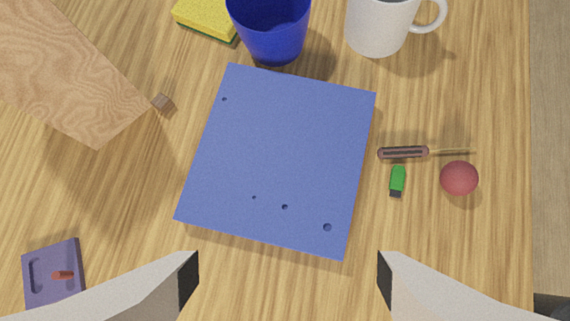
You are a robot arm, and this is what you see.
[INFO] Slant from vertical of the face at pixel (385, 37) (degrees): 0 deg
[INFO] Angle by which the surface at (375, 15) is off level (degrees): 90 deg
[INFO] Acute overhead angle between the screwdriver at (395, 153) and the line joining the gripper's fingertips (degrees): 3 deg
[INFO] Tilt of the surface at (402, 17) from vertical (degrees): 0 deg
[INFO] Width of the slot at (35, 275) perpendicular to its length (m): 0.013 meters
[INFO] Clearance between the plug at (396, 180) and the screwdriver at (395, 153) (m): 0.007 meters
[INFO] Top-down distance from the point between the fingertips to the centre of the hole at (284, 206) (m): 0.067 meters
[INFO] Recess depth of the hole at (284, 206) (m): 0.005 meters
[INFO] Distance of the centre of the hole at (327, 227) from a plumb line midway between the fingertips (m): 0.049 meters
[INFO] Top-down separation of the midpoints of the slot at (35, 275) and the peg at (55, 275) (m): 0.039 meters
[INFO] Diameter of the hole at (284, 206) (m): 0.007 meters
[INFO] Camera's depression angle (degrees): 71 deg
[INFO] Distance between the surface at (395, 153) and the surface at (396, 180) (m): 0.033 meters
